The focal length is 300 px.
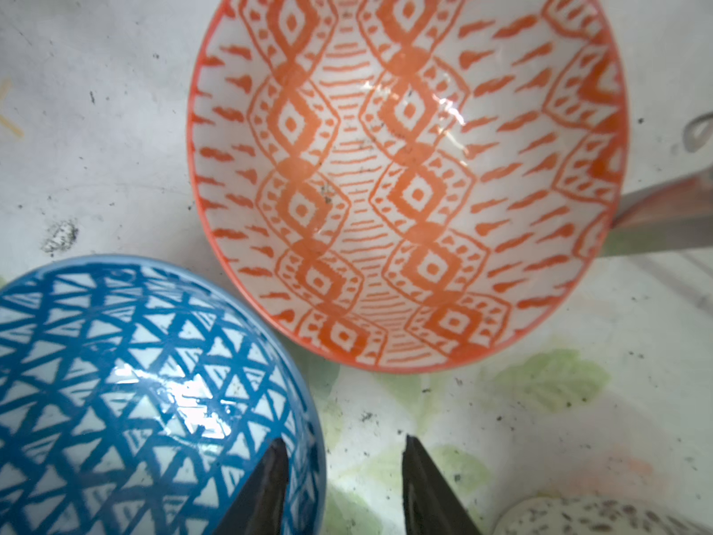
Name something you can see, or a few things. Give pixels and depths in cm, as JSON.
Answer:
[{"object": "orange-white bowl", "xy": [405, 176], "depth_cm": 12.7}, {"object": "rack leg", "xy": [689, 209], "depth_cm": 6.7}]

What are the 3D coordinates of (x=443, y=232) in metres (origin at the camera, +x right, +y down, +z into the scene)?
(0.034, -0.012, 0.122)

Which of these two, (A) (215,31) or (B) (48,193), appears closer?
(A) (215,31)

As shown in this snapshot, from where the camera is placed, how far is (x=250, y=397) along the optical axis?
0.425 feet

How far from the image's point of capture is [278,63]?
99mm

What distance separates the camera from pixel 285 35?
0.318ft

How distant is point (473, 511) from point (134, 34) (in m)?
0.258

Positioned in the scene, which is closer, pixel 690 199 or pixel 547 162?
pixel 690 199

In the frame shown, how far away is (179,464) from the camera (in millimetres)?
130

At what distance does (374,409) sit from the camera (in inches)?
5.48

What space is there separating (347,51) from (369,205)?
0.052 m

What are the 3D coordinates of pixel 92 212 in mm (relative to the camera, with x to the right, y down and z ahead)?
(-121, -23, 132)

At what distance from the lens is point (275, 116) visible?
106 mm

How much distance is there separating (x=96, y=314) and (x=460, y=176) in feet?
0.486

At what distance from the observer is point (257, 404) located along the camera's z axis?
129 mm

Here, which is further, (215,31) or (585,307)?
(585,307)

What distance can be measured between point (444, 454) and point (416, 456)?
0.076 metres

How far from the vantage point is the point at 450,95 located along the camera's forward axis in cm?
12.3
